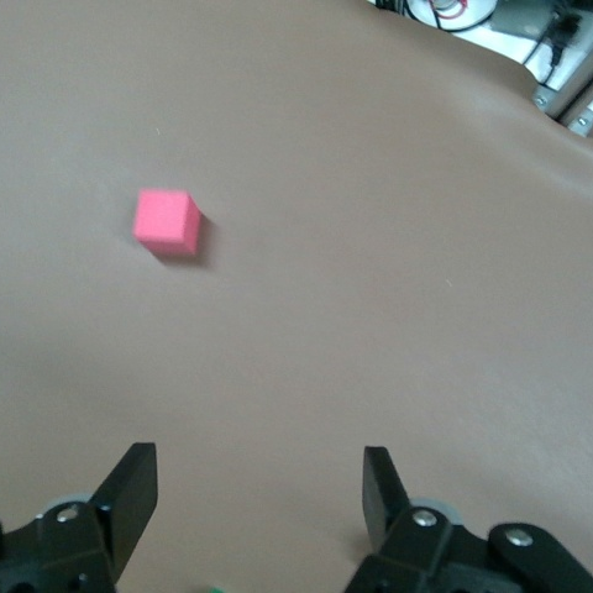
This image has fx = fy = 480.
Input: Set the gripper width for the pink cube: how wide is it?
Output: The pink cube measures 7.5 centimeters across.
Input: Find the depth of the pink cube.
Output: In camera coordinates, the pink cube has a depth of 55.9 centimeters.
